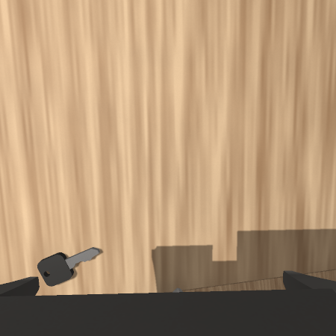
1. Estimate the true distance between the key at (62, 266) and the point at (63, 153).
[1] 72 millimetres [2] 41 millimetres [3] 128 millimetres [4] 23 millimetres
1
2. How far would I have to move to get from the point at (168, 273) to the point at (202, 106) in a straight line?
[1] 51 millimetres [2] 239 millimetres [3] 110 millimetres [4] 24 millimetres
3
3. Depth estimate for the key at (62, 266), please.
[1] 187 millimetres [2] 333 millimetres [3] 595 millimetres
1
4. Give an estimate of the distance between the point at (189, 236) and the point at (74, 4).
[1] 250 millimetres [2] 155 millimetres
2
5. Using depth, how far is the point at (136, 79) from the point at (232, 79)?
[1] 107 millimetres [2] 58 millimetres
2
6. what depth is the point at (168, 273) at
[1] 187 millimetres [2] 288 millimetres [3] 122 millimetres
1
7. From the camera, how far is the point at (232, 79)?
[1] 167 millimetres [2] 240 millimetres
1
8. For this image, determine the depth of the point at (136, 79).
[1] 171 millimetres [2] 495 millimetres [3] 243 millimetres [4] 347 millimetres
1
